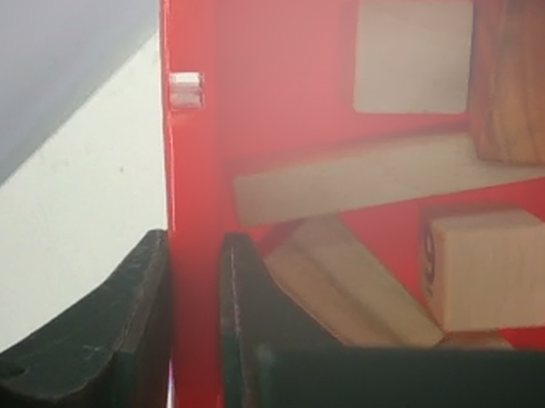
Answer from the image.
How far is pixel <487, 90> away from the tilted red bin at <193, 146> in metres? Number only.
0.081
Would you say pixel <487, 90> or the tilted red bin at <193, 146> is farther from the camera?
pixel <487, 90>
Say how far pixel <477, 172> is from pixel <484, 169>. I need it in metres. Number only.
0.002
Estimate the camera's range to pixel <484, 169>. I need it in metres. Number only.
0.173
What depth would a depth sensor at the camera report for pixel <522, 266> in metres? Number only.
0.177
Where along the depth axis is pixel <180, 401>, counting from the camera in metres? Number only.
0.129
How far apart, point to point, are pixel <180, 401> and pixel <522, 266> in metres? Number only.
0.099
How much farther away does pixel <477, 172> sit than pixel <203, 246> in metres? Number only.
0.049
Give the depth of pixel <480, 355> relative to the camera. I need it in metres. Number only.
0.035
